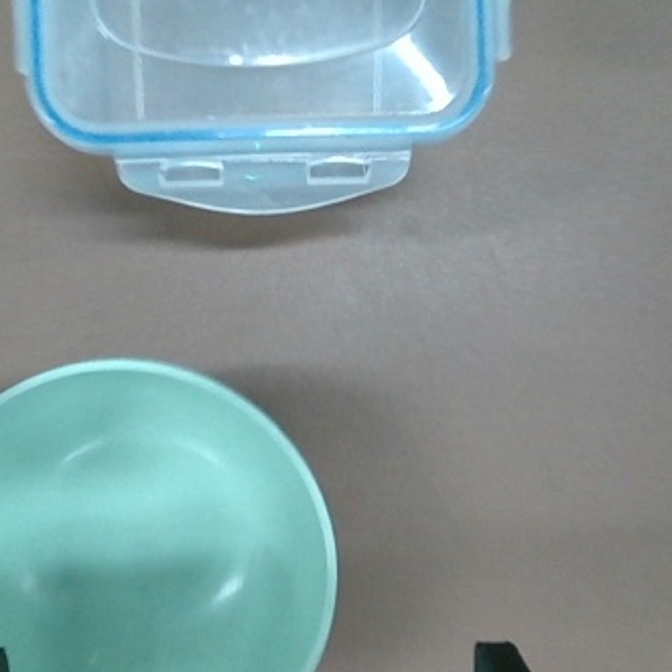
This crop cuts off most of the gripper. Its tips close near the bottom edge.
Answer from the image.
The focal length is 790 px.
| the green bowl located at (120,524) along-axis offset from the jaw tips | 125 mm |
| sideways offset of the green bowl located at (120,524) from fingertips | 52 mm left |
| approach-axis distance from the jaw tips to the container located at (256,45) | 118 mm |
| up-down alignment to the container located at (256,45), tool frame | 158 mm up |
